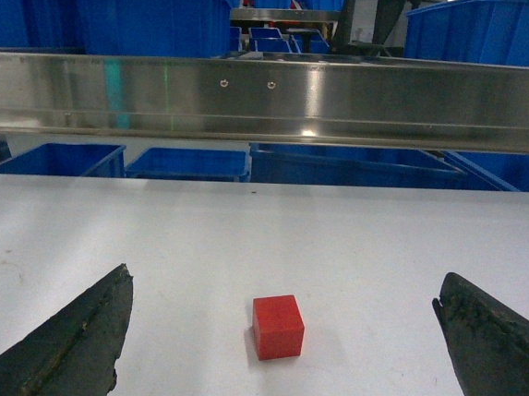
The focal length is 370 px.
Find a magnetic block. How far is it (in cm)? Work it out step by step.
Location: (279, 326)
Opposite edges: (275, 296), (281, 357)
Span in pixels = sqrt((281 - 275)^2 + (357 - 296)^2) = 61 px
Physical span: about 4.8 cm
Distance = focal length * physical span / span in pixels = 370 * 4.8 / 61 = 29.1 cm
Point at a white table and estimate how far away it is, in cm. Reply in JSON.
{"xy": [392, 235], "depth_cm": 45.6}
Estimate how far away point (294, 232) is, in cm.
45.2
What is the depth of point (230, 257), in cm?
40.8
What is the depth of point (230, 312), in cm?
34.2
